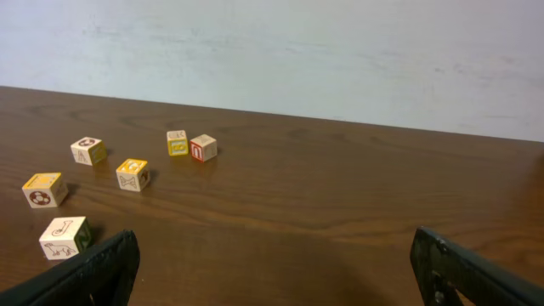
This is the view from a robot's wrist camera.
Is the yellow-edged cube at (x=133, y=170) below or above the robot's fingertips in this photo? above
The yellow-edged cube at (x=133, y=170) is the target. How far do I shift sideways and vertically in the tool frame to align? 7.0 inches to the left / 3.9 inches down
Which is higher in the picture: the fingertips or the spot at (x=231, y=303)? the fingertips
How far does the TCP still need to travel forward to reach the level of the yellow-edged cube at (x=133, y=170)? about 9.4 inches
